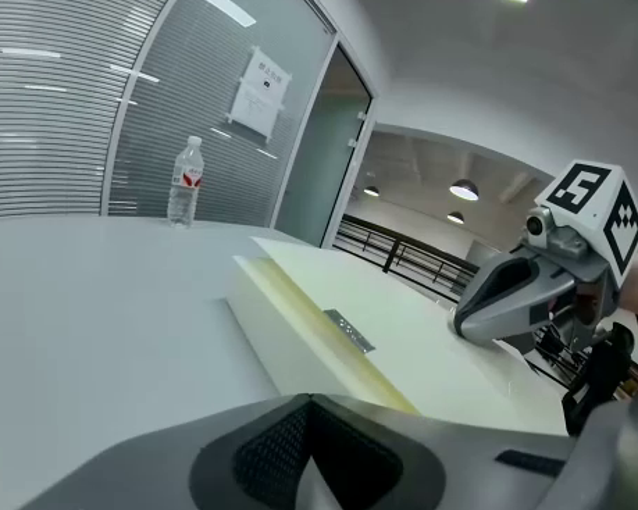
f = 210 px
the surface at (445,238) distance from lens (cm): 489.4
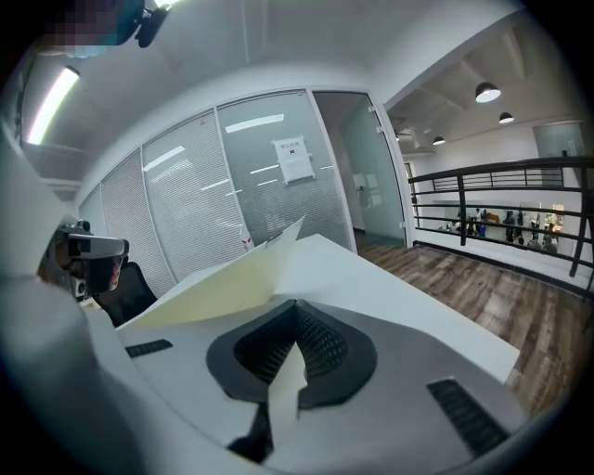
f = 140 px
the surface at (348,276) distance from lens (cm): 37.5
